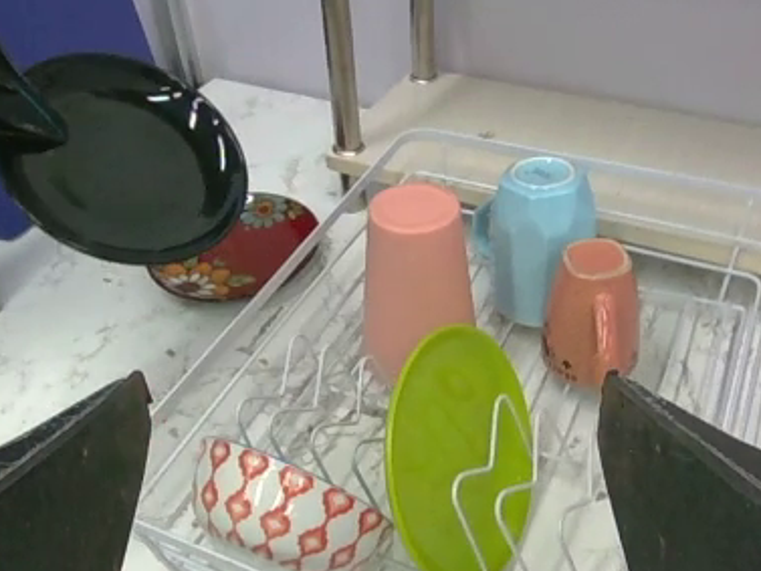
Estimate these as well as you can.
### Of the right or left border of the picture, which does the black plate seen at (146,184) sit away from?
right

### Pushed sideways the short way to the frame's border, which border does the bowl seen at (257,503) hit, right or left?
left

